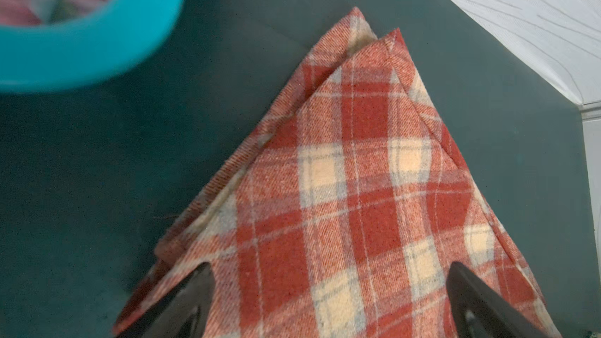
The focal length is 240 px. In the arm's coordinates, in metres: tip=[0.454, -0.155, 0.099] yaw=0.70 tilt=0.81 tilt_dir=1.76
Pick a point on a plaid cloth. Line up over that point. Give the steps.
Plaid cloth: pixel (336, 216)
Where the gripper would land: (275, 248)
Error right in the image ≈ 0.049 m
Error up in the image ≈ 0.018 m
Image right, in the arm's axes = (cos(yaw), sin(yaw)) = (cos(0.70), sin(0.70)) = (0.765, 0.644)
Image up, in the arm's axes = (-sin(yaw), cos(yaw)) = (-0.644, 0.765)
Move = error right * image right + error up * image up = 0.049 * (0.765, 0.644) + 0.018 * (-0.644, 0.765) = (0.026, 0.045) m
Goal = tip + move = (0.454, -0.155) + (0.026, 0.045) = (0.480, -0.110) m
Distance to move = sqrt(0.026^2 + 0.045^2) = 0.052 m
Lined up already (within 0.02 m)? 0.052 >= 0.02, so no
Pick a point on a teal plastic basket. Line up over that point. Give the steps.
Teal plastic basket: pixel (70, 54)
Where the gripper would land: (275, 248)
Error right in the image ≈ -0.078 m
Error up in the image ≈ 0.061 m
Image right, in the arm's axes = (cos(yaw), sin(yaw)) = (cos(0.70), sin(0.70)) = (0.765, 0.644)
Image up, in the arm's axes = (-sin(yaw), cos(yaw)) = (-0.644, 0.765)
Move = error right * image right + error up * image up = -0.078 * (0.765, 0.644) + 0.061 * (-0.644, 0.765) = (-0.099, -0.004) m
Goal = tip + move = (0.454, -0.155) + (-0.099, -0.004) = (0.355, -0.159) m
Distance to move = sqrt((-0.099)^2 + (-0.004)^2) = 0.099 m
Lined up already (within 0.02 m)? 0.099 >= 0.02, so no
